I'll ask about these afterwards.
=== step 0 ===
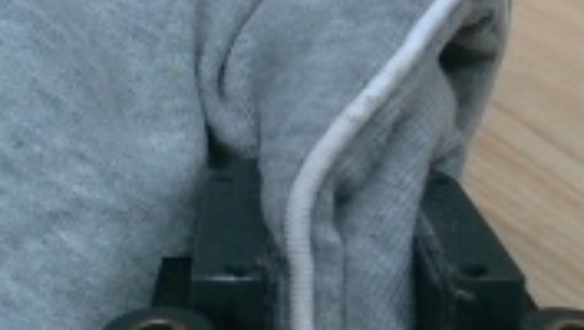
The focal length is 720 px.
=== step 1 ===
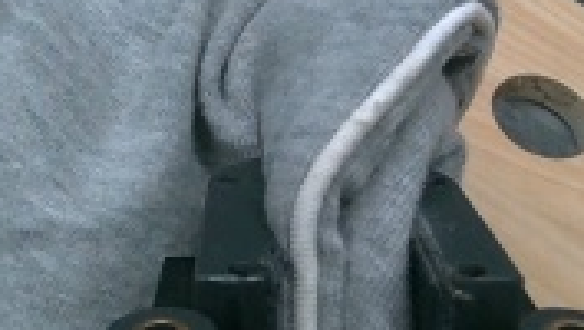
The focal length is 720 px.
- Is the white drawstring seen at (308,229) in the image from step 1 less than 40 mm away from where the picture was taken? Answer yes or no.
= No
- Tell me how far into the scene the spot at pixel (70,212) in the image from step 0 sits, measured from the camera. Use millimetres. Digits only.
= 92
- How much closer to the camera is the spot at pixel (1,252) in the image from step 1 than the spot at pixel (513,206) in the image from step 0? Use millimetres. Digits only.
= 26
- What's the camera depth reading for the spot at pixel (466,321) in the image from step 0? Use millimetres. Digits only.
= 73
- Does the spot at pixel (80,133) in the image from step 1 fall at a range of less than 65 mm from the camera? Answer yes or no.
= No
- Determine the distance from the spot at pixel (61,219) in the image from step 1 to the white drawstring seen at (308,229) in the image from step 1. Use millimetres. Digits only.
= 57
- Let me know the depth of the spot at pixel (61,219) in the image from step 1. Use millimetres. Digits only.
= 121
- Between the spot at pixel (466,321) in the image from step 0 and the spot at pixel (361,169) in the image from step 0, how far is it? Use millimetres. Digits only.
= 21
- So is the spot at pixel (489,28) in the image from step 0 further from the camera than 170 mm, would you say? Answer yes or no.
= No
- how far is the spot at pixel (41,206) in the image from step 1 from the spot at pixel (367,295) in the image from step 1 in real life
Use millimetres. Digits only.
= 66
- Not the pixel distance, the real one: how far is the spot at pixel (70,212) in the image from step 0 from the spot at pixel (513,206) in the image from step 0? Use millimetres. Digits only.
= 91
